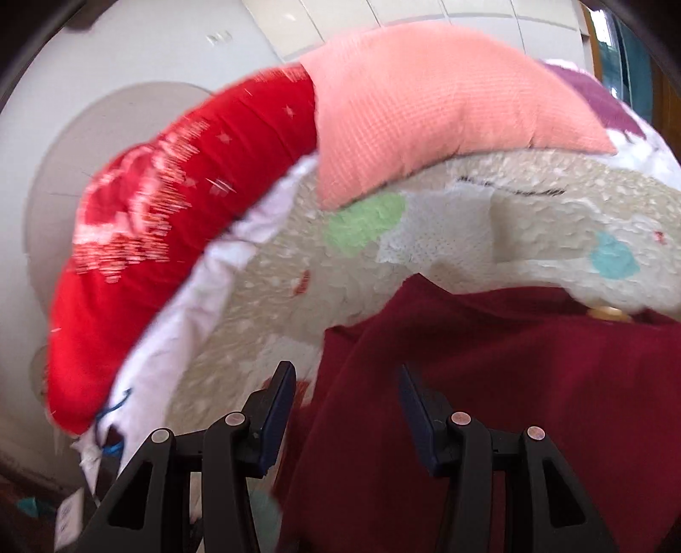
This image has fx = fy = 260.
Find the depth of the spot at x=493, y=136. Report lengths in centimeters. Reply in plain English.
Seen from the camera, the spot at x=493, y=136 lies at a depth of 21.1cm.

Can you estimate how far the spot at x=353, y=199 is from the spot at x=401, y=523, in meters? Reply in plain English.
The straight-line distance between the spot at x=401, y=523 and the spot at x=353, y=199 is 0.295m.

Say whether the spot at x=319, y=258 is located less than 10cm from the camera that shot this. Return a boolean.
false

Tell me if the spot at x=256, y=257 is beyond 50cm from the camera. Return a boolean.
false

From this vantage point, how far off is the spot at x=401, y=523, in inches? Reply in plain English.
Relative to the camera, the spot at x=401, y=523 sits at a depth of 3.9in.

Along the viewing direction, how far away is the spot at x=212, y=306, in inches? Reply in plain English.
The spot at x=212, y=306 has a depth from the camera of 11.9in.

